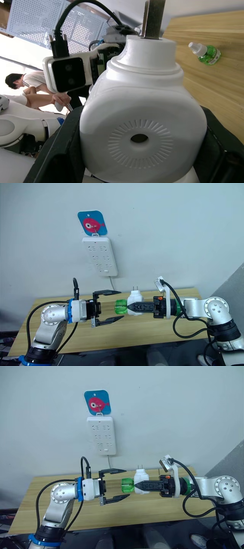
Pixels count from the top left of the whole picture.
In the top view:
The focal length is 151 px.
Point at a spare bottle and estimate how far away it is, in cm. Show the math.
Position in the image: (203, 52)
Opposite edges: (189, 44), (218, 59)
Size in the image = √((218 − 189)² + (59 − 44)²) = 33 px
Physical size ≈ 7.8 cm
Depth = focal length × physical size / size in the image = 151 × 7.8 / 33 = 35.7 cm
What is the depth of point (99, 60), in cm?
18.4
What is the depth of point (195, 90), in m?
0.390
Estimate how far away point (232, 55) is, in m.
0.322
